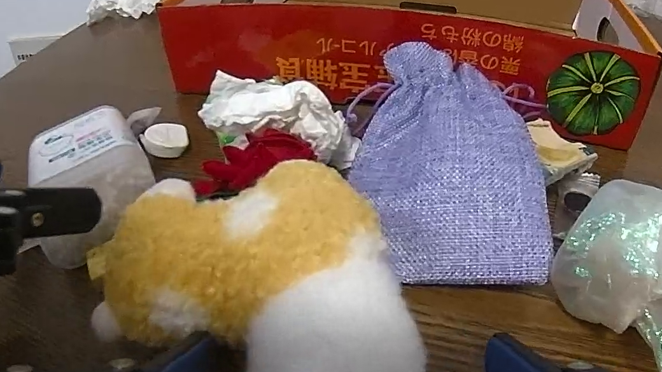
To pick up the purple cloth near <446, 162>, how wide is it across?
=> 0.088 metres.
Which is farther out, the orange cardboard box or the purple cloth near <446, 162>?
=> The orange cardboard box.
